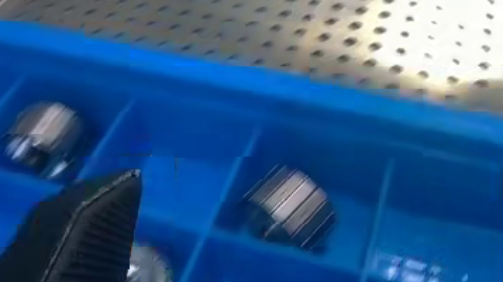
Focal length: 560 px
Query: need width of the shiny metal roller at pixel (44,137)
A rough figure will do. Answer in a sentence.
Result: The real-world width of the shiny metal roller at pixel (44,137) is close to 0.03 meters.
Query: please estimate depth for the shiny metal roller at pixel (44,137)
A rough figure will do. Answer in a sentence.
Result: The distance from the camera to the shiny metal roller at pixel (44,137) is 0.24 meters.
